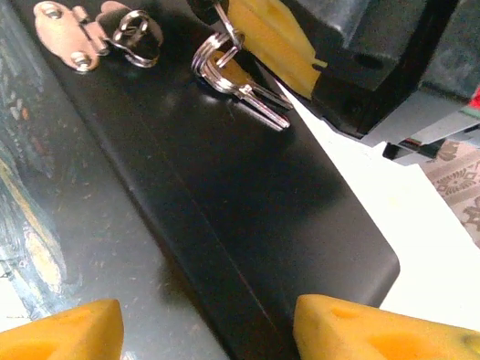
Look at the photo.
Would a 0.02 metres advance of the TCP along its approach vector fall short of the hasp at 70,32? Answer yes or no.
Yes.

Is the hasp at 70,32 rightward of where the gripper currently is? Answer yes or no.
No.

